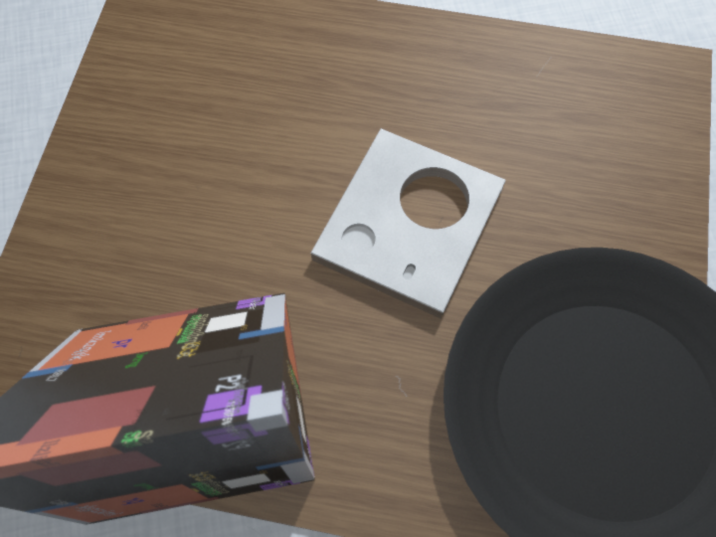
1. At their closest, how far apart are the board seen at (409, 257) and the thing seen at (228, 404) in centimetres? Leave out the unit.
2.1
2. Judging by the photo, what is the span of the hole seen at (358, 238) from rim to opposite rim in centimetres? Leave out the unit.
1.7
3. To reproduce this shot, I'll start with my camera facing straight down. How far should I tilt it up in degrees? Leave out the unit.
23
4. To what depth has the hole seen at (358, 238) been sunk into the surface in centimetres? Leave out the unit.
0.3
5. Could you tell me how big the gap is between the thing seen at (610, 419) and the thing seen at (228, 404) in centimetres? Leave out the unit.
6.0
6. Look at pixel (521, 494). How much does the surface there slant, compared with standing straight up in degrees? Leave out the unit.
65
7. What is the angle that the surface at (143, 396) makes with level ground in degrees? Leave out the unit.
58
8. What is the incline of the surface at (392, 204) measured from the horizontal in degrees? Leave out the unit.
0
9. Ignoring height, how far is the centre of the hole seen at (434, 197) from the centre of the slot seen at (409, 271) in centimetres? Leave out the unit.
4.2
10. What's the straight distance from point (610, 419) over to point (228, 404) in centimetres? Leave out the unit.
19.6
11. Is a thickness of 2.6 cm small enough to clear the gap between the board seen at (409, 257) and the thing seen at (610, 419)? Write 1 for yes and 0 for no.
0
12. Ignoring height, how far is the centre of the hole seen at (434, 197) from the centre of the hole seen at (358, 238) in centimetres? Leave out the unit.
4.4
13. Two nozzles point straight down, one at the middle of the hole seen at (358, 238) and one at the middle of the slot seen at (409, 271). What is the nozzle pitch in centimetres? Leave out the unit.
3.0
